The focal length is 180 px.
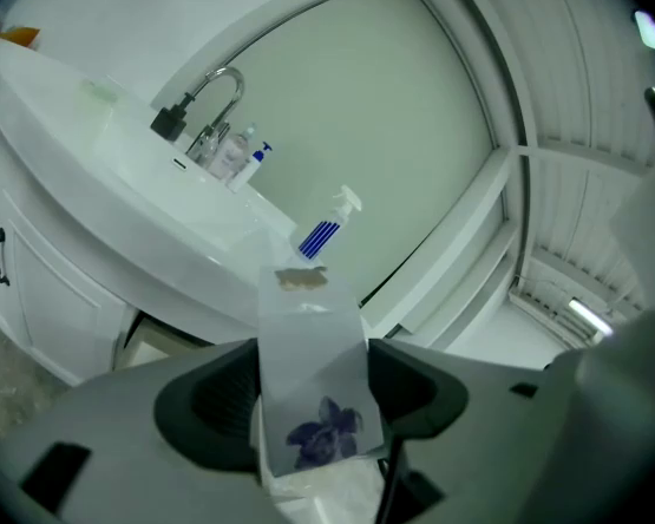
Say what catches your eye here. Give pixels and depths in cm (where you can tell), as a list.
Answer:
- white pack [309,331]: 8.8 cm
- tap [238,84]
- sink [118,182]
- spray bottle [327,224]: 49.0 cm

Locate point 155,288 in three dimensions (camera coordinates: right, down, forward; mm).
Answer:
(-186, 31, 144)

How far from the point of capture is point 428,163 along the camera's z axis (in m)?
0.95

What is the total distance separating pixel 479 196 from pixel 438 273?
2.236ft

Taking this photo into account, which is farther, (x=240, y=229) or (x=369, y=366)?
(x=240, y=229)

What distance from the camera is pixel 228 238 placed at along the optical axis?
1.479ft

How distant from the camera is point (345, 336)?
3.57 inches

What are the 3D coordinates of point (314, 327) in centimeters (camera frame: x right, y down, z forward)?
(-0.6, 3.4, 8.9)

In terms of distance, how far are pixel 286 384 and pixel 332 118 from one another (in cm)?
91.4

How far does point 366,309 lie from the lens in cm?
128.9

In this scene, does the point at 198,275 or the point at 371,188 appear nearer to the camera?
the point at 198,275

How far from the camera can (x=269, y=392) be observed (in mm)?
72

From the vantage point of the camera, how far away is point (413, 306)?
1250 mm

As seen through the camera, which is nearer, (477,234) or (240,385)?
(240,385)

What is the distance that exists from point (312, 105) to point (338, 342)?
883mm

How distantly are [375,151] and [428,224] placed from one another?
0.69 meters

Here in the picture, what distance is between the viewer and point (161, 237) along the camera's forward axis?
0.10 meters

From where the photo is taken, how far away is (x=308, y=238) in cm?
50.4
